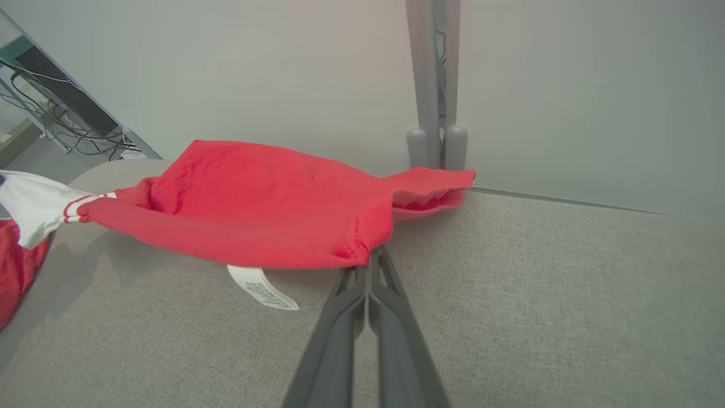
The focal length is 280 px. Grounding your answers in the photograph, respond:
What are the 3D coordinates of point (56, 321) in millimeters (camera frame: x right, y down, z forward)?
(-350, 109, 303)

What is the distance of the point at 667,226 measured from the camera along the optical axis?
0.204m

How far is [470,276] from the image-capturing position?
9.05 inches

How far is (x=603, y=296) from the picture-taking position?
199mm

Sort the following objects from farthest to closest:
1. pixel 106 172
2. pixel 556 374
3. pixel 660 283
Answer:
pixel 106 172 → pixel 660 283 → pixel 556 374

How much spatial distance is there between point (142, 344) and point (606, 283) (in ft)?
1.304

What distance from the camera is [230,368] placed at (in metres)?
0.221

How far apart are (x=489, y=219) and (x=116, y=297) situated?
1.298 ft

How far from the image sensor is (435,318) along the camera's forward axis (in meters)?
0.213

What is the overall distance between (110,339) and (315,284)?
8.64 inches

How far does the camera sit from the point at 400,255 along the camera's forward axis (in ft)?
0.836

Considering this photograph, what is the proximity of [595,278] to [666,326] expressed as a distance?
0.049m

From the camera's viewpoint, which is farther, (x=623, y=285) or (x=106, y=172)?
(x=106, y=172)

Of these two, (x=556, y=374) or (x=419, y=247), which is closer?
(x=556, y=374)

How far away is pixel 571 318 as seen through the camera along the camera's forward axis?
0.638 ft

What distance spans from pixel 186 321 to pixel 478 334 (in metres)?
0.255

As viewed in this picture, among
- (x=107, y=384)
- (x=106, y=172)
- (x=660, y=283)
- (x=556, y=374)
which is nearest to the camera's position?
(x=556, y=374)

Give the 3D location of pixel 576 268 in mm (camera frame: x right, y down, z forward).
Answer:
(169, 33, 218)

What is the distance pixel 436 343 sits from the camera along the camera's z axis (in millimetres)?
201

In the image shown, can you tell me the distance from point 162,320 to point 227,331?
0.260 ft

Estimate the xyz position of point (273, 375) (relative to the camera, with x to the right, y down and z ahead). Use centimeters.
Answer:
(-6.8, 11.3, 21.0)

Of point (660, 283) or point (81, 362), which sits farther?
point (81, 362)

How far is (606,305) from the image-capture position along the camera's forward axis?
7.67 inches
